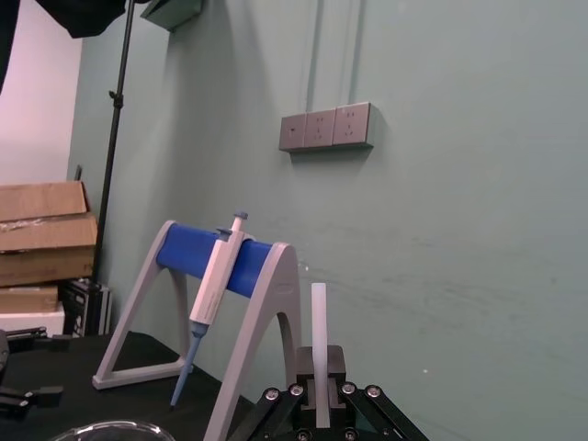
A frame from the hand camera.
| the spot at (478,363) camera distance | 61.3 cm. |
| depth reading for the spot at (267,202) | 100.4 cm. |
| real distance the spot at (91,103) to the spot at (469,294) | 234.0 cm. |
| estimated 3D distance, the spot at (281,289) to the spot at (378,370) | 42.7 cm. |
